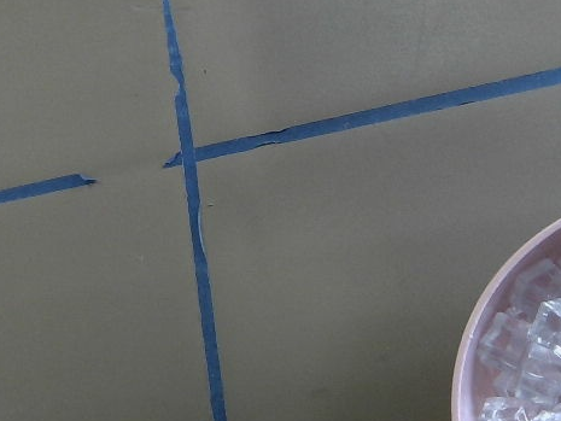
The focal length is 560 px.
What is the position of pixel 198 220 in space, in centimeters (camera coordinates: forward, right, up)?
(39.3, -5.7, -0.7)

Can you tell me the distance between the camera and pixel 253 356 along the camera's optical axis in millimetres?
372

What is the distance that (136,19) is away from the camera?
0.42 m

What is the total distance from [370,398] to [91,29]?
13.20 inches

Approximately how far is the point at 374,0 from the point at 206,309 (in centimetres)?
23.8

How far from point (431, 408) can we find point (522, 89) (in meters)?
0.21

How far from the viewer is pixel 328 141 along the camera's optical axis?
1.222 feet

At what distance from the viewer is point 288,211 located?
0.38 m

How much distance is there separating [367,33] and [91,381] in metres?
0.31

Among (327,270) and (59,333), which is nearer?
(327,270)

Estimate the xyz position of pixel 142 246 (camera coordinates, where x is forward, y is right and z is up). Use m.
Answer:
(0.403, -0.097, -0.026)

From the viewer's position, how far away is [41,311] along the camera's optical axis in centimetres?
42.1

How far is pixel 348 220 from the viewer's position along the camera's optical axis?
363 mm

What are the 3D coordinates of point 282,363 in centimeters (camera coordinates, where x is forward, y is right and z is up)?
(36.6, 0.2, -10.1)

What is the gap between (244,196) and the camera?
1.265ft

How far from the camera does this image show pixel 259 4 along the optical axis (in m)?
0.40

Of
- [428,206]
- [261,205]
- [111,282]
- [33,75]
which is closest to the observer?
[428,206]

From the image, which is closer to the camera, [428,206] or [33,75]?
[428,206]

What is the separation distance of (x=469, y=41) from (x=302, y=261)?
178 millimetres

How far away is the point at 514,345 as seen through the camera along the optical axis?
0.916 ft

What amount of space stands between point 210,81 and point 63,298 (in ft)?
0.63

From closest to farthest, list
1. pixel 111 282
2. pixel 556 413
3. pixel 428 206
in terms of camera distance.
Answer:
pixel 556 413
pixel 428 206
pixel 111 282
